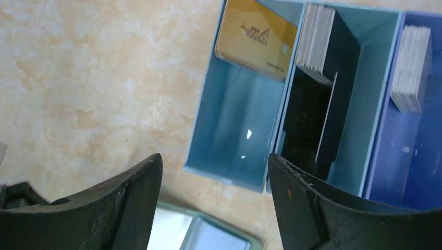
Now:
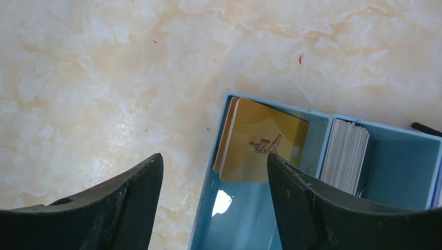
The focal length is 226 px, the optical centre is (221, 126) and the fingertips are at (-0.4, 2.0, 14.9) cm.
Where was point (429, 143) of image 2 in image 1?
[389, 19]
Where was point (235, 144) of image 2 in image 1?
[228, 25]
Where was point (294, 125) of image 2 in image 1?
[282, 26]
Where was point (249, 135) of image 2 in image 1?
[240, 20]
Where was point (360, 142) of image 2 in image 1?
[328, 19]
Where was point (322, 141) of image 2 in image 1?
[299, 24]
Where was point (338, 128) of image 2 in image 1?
[310, 11]
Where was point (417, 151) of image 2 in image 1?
[378, 29]
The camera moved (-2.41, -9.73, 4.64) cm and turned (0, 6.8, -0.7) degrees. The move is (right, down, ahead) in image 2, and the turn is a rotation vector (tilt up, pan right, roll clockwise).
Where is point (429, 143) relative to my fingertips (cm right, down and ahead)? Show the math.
In image 1: (389, 19)
Lens distortion: small
Corrected for the turn = (389, 19) rotated by (0, -6.8, 0.7) degrees = (352, 29)
Parallax in y = 29 - 143 = -114 px
Pixels from centre = 29 - 126 = -97 px
Depth = (focal length * move down - pixels from centre * move ahead) / parallax = (226 * (-9.73) - (-97) * 4.64) / (-114) = (-2198.98 - (-450.08)) / (-114) = -1748.9 / (-114) = 15.3 cm
Right of the camera ~ 14.3 cm
Down from the camera ~ 1.2 cm
Offset = (right, down, depth) - fingertips = (14.3, 1.2, 15.3) - (-0.4, 2.0, 14.9) = (14.7, -0.8, 0.4) cm
If I closed now, would that point be between the fingertips? no
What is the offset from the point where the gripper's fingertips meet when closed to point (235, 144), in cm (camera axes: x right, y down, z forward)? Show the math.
In image 1: (228, 25)
Lens distortion: small
Corrected for the turn = (228, 25) rotated by (0, -6.8, 0.7) degrees = (202, 25)
Parallax in y = 25 - 144 = -119 px
Pixels from centre = 25 - 126 = -101 px
Depth = (focal length * move down - pixels from centre * move ahead) / parallax = (226 * (-9.73) - (-101) * 4.64) / (-119) = (-2198.98 - (-468.64)) / (-119) = -1730.34 / (-119) = 14.5 cm
Right of the camera = (x - centre x) * depth / focal length = (235 - 221) * 14.5 / 226 = 0.9 cm
Down from the camera = (y - centre y) * depth / focal length = (144 - 126) * 14.5 / 226 = 1.2 cm
Offset = (right, down, depth) - fingertips = (0.9, 1.2, 14.5) - (-0.4, 2.0, 14.9) = (1.3, -0.8, -0.4) cm
If I closed now, would that point be between the fingertips? yes
